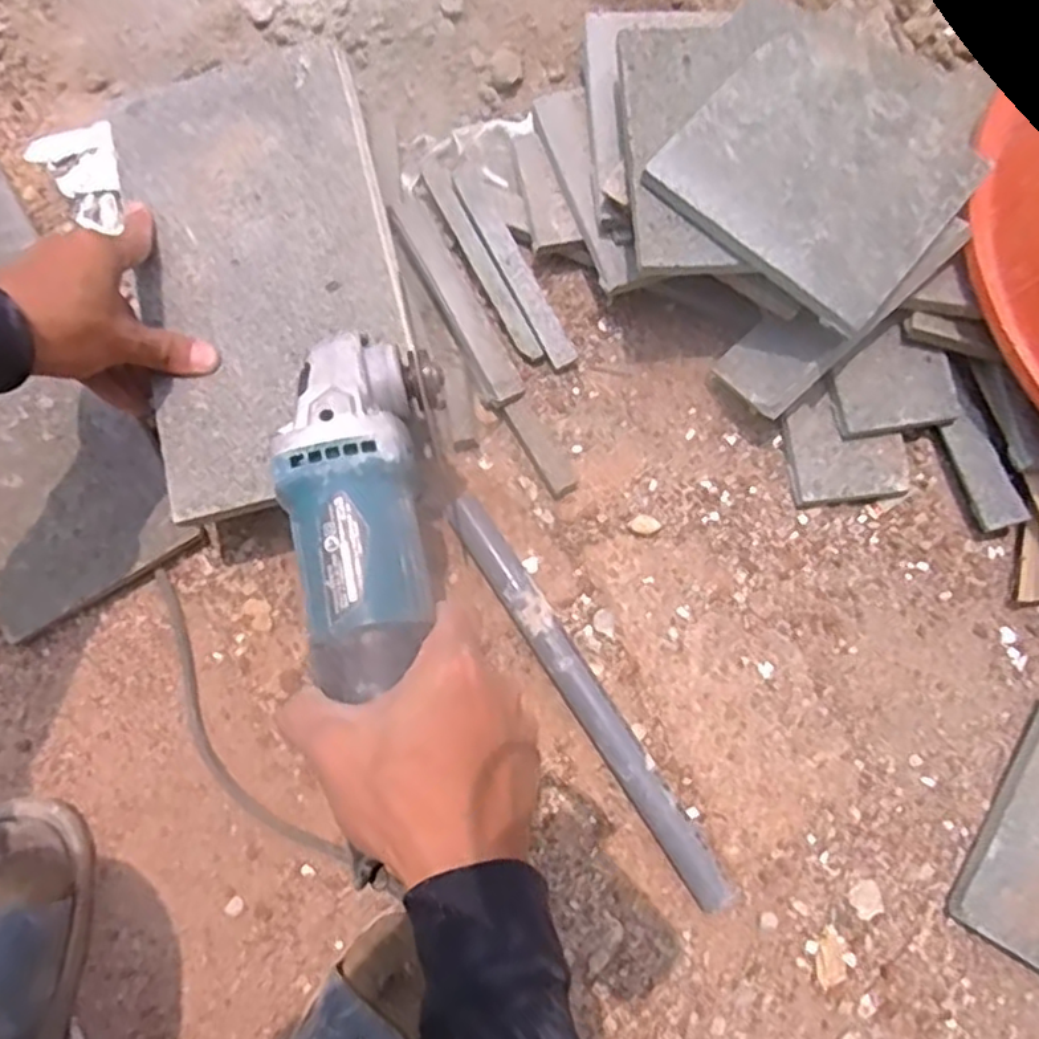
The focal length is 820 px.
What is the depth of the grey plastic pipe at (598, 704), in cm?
47.7
